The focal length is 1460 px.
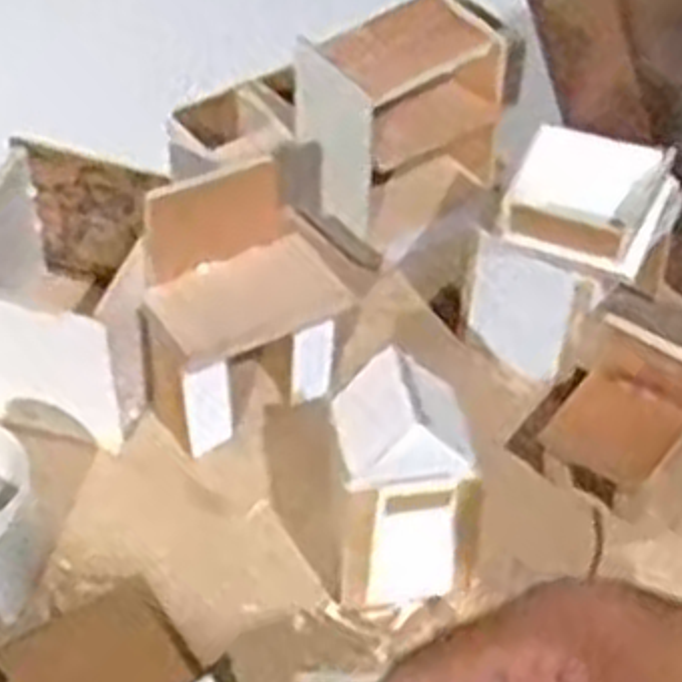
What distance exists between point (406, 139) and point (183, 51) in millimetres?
652

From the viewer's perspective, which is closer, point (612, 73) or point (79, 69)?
point (79, 69)

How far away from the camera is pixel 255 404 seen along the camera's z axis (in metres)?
0.655

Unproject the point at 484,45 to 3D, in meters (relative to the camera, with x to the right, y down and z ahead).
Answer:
(0.067, -0.139, 0.674)

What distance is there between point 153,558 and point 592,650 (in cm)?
29.5

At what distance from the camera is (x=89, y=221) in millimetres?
658

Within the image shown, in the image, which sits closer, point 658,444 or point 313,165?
point 658,444

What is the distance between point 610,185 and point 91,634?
0.944 feet

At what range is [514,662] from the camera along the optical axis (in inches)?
13.73

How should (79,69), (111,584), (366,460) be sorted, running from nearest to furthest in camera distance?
1. (366,460)
2. (111,584)
3. (79,69)

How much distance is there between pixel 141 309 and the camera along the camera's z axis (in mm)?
606

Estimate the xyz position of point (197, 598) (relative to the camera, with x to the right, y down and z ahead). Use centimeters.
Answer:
(-5.7, 10.2, 58.7)

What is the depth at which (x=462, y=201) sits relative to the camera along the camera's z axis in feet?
2.386

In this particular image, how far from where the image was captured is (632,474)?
59.8cm

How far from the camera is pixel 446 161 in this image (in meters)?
0.719

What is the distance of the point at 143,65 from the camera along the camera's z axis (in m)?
1.264

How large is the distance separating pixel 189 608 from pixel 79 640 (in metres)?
0.044

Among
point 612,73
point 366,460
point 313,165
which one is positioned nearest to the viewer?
point 366,460

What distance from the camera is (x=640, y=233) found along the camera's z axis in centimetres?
63.1

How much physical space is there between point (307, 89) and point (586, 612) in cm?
38.5

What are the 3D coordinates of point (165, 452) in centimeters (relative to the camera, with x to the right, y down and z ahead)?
(-7.5, 4.8, 63.3)

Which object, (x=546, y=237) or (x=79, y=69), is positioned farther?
(x=79, y=69)

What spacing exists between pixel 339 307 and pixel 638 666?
296mm
